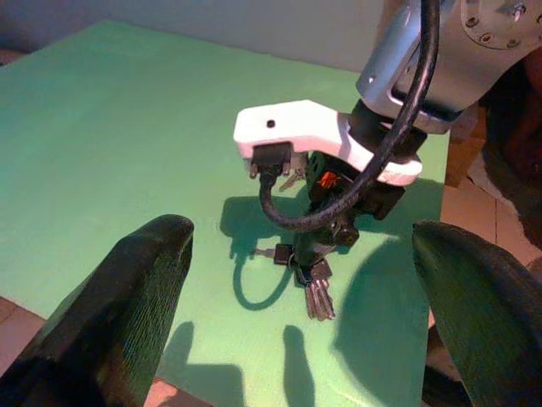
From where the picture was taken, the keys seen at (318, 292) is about 27.8 cm away.
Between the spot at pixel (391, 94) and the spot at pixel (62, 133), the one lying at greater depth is the spot at pixel (62, 133).
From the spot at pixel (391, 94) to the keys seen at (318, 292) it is 16.3 cm.
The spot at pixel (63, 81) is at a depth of 47.2 cm.
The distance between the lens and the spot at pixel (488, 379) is 6.8 cm.
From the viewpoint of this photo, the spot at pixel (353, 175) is 20.8 cm away.
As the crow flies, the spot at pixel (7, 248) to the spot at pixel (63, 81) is 28.0 cm.
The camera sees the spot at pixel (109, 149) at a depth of 38.8 cm.
